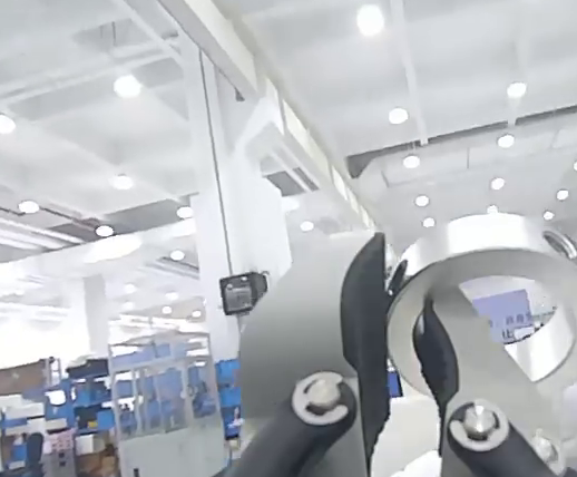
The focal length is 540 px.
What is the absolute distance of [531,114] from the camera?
24.690ft

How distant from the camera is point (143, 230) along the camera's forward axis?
26.898 feet

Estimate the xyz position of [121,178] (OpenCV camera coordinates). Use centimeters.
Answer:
(-214.4, -76.4, 761.5)

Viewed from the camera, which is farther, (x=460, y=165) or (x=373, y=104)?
(x=460, y=165)

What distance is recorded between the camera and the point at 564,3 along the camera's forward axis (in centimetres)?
555.6

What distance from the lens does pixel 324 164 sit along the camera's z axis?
25.602 ft

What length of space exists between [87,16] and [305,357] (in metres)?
5.861

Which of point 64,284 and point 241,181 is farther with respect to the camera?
point 64,284

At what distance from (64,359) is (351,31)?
546.7cm

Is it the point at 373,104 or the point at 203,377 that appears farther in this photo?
the point at 373,104

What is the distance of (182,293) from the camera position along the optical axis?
25.520 ft

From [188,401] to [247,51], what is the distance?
12.792 feet

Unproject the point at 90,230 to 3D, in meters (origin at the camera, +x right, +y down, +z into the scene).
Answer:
(-2.795, -0.101, 8.349)

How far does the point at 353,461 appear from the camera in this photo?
0.291ft

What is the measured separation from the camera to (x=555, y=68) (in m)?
6.564

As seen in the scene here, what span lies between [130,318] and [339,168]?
373.5cm

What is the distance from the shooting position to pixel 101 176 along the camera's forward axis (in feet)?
25.026

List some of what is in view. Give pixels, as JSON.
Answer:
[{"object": "large silver metal ring", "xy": [500, 320]}]
